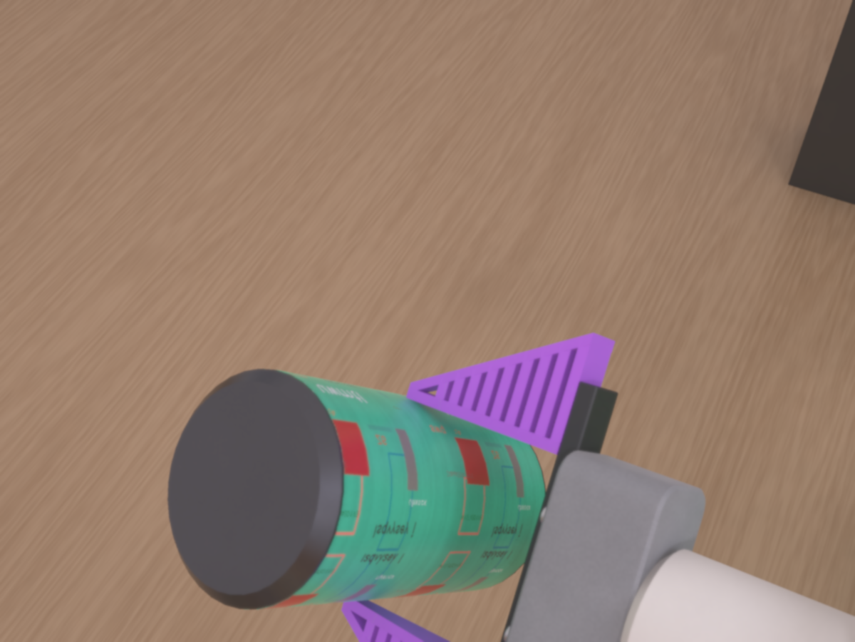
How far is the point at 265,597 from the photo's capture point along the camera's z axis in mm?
260

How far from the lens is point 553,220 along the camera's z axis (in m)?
1.953

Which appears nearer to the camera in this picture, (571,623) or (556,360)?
(571,623)

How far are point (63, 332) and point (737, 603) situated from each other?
5.730 ft

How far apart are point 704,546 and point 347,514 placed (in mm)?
1363

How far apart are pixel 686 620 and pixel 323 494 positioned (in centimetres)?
9.5

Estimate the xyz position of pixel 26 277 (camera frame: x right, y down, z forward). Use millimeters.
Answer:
(-777, -84, 1900)

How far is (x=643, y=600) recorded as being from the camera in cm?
24.3

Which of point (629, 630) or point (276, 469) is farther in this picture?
point (276, 469)

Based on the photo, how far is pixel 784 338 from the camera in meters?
1.754

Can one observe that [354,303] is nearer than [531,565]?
No

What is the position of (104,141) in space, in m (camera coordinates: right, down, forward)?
(-0.707, -0.392, 2.144)

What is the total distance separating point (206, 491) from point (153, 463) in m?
1.423

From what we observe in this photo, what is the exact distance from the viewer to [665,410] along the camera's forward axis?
1666 mm

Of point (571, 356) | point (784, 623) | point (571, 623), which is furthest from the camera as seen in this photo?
point (571, 356)

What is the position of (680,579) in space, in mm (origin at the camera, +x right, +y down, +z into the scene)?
(63, 64, 244)

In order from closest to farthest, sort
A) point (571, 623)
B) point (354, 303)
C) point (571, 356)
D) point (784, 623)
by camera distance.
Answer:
point (784, 623)
point (571, 623)
point (571, 356)
point (354, 303)

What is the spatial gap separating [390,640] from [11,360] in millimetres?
1648

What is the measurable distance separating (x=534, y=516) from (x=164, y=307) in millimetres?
1596

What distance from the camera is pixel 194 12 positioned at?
2.440 meters

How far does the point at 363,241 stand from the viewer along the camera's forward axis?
1.933 meters

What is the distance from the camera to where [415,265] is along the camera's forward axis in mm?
1890

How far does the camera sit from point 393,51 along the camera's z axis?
2.317m
